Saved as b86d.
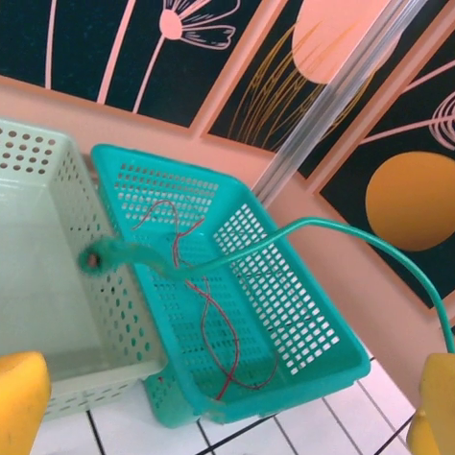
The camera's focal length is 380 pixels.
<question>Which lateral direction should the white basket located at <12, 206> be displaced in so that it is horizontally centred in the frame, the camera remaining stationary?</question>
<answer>Right</answer>
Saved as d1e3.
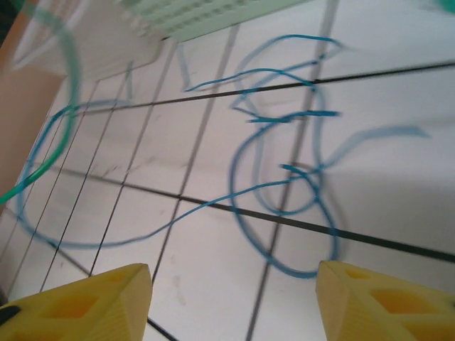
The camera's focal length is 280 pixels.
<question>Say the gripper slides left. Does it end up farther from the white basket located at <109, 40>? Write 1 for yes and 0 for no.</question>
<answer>0</answer>
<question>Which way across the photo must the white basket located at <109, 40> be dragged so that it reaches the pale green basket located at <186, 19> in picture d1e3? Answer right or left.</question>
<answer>Right</answer>
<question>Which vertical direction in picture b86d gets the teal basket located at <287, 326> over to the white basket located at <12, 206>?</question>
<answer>Up</answer>
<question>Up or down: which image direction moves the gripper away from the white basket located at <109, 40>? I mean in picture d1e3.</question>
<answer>Down</answer>
